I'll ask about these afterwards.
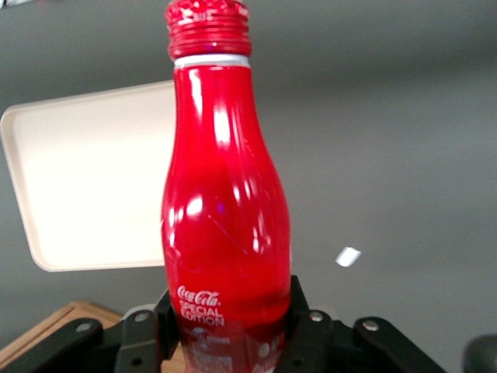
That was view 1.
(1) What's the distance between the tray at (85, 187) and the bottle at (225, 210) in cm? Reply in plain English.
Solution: It comes to 45.0 cm.
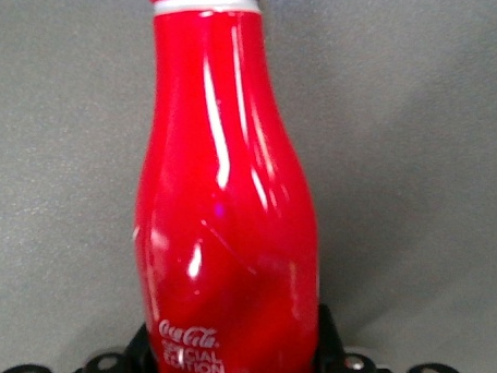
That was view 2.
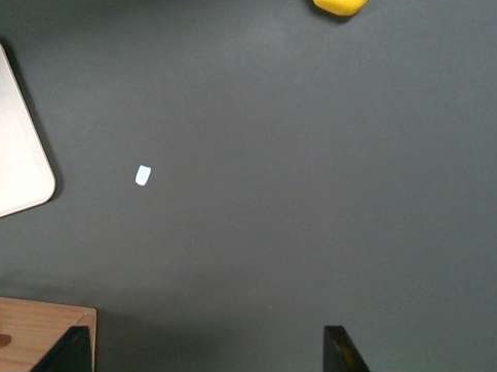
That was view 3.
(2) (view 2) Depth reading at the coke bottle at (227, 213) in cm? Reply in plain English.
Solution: About 9.8 cm.
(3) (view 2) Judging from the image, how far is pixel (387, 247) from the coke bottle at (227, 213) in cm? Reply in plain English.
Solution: Looks like 7.3 cm.
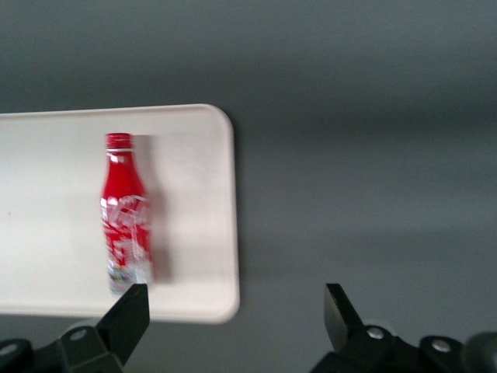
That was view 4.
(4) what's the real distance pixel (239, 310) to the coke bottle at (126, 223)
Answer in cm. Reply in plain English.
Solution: I'd say 18.0 cm.
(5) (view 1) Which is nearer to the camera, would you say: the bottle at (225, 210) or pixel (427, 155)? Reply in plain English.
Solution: The bottle at (225, 210), by the look of it.
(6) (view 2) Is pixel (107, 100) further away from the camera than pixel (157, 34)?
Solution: Yes
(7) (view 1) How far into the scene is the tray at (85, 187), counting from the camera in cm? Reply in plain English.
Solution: Depth: 46.2 cm.
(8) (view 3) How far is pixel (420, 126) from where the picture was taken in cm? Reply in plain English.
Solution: 60.7 cm from the camera.
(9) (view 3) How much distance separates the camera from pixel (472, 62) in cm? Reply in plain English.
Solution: It's roughly 59.7 cm from the lens.
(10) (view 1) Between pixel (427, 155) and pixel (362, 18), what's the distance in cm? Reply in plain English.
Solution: I'd say 19.4 cm.
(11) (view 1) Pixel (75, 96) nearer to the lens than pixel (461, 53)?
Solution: No
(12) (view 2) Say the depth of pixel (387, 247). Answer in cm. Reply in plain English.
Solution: Roughly 14.6 cm from the viewpoint.
